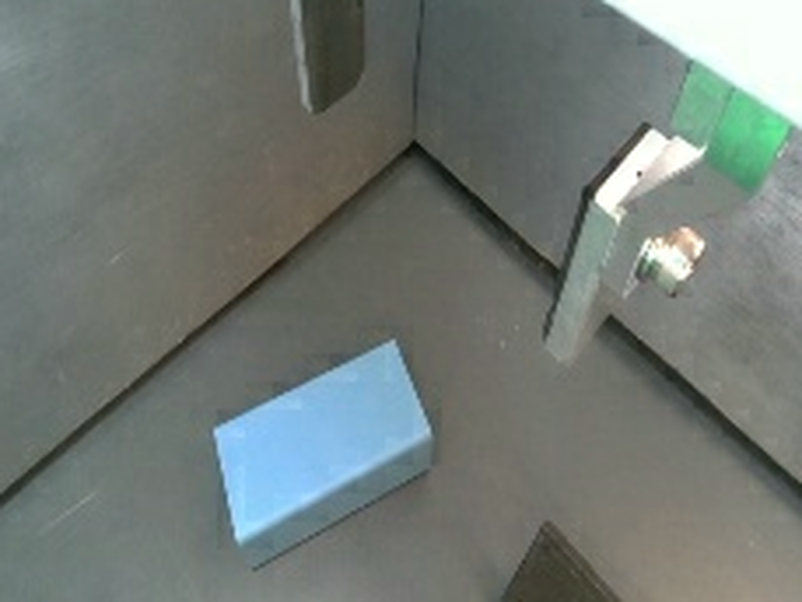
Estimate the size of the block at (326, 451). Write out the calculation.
Actual size ≈ 9.9 cm
Opposite edges: (228, 501), (419, 405)
Size in the image = √((419 − 228)² + (501 − 405)²) = 214 px
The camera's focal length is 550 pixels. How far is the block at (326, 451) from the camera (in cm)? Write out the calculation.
Distance from the camera = focal length × actual size / size in the image = 550 × 9.9 / 214 = 25.4 cm
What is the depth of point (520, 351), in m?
0.336
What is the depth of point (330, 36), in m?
0.157
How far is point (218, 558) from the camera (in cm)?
27.6
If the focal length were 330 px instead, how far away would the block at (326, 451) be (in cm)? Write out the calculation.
Distance from the camera = focal length × actual size / size in the image = 330 × 9.9 / 214 = 15.3 cm
